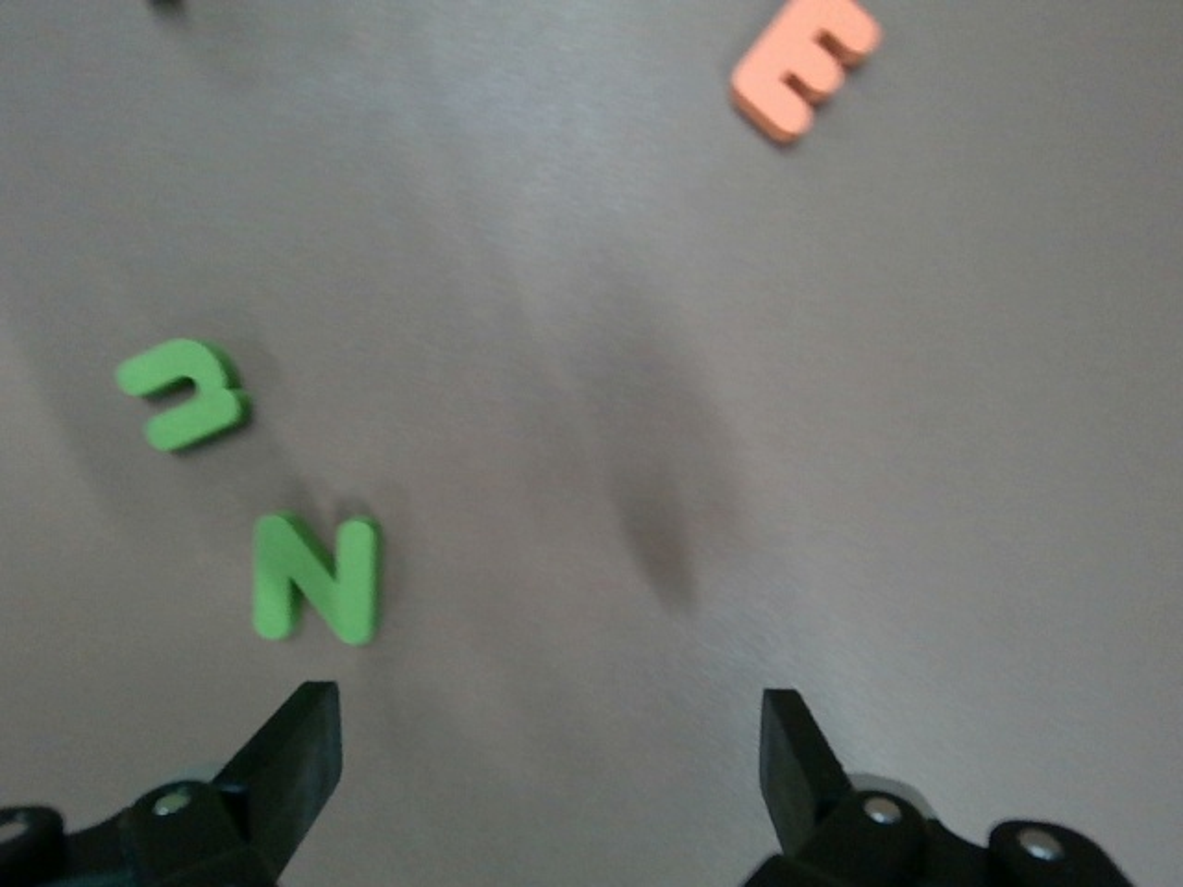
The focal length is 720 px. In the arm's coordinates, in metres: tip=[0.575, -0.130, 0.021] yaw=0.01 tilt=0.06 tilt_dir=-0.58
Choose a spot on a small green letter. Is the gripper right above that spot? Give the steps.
Small green letter: pixel (219, 407)
Spot straight below the gripper: (553, 670)
Offset right in the picture ~ -0.079 m
Offset up in the picture ~ 0.073 m
Picture right, in the arm's axes = (cos(yaw), sin(yaw)) = (cos(0.01), sin(0.01)) = (1.000, 0.010)
Picture up, in the arm's axes = (-sin(yaw), cos(yaw)) = (-0.010, 1.000)
Move = offset right * picture right + offset up * picture up = -0.079 * (1.000, 0.010) + 0.073 * (-0.010, 1.000) = (-0.080, 0.072) m
New position = tip + move = (0.575, -0.130) + (-0.080, 0.072) = (0.495, -0.058) m
Distance to move = sqrt((-0.080)**2 + 0.072**2) = 0.108 m
Lined up (within 0.02 m)? 0.108 >= 0.02, so no
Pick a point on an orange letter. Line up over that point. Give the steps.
Orange letter: pixel (790, 69)
Spot straight below the gripper: (553, 670)
Offset right in the picture ~ 0.059 m
Offset up in the picture ~ 0.148 m
Picture right, in the arm's axes = (cos(yaw), sin(yaw)) = (cos(0.01), sin(0.01)) = (1.000, 0.010)
Picture up, in the arm's axes = (-sin(yaw), cos(yaw)) = (-0.010, 1.000)
Move = offset right * picture right + offset up * picture up = 0.059 * (1.000, 0.010) + 0.148 * (-0.010, 1.000) = (0.058, 0.149) m
New position = tip + move = (0.575, -0.130) + (0.058, 0.149) = (0.633, 0.019) m
Distance to move = sqrt(0.058**2 + 0.149**2) = 0.160 m
Lined up before moving (within 0.02 m)? 0.160 >= 0.02, so no
